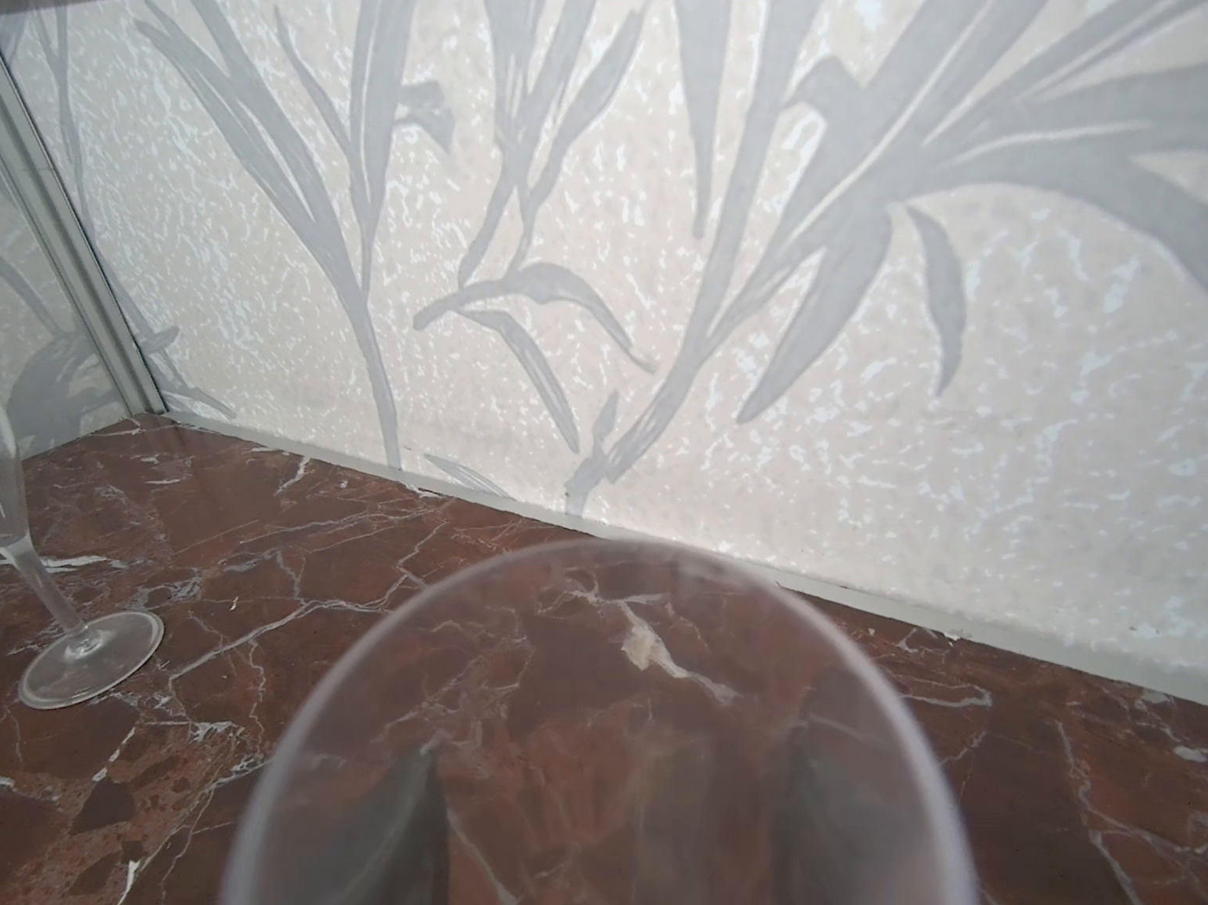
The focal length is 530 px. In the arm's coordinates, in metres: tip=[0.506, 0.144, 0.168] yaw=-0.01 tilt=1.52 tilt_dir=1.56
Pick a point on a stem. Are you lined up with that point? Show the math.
Stem: at (20, 555)
Where the gripper would land if it went straight down: below the picture
Error right in the picture ≈ -0.311 m
Error up in the picture ≈ 0.174 m
Picture right, in the arm's axes = (cos(yaw), sin(yaw)) = (cos(-0.01), sin(-0.01)) = (1.000, -0.010)
Picture up, in the arm's axes = (-sin(yaw), cos(yaw)) = (0.010, 1.000)
Move = error right × picture right + error up × picture up = -0.311 × (1.000, -0.010) + 0.174 × (0.010, 1.000) = (-0.309, 0.177) m
New position = tip + move = (0.506, 0.144) + (-0.309, 0.177) = (0.197, 0.321) m
Distance to move = √((-0.309)² + 0.177²) = 0.356 m
Lined up (within 0.02 m)? 0.356 ≥ 0.02, so no
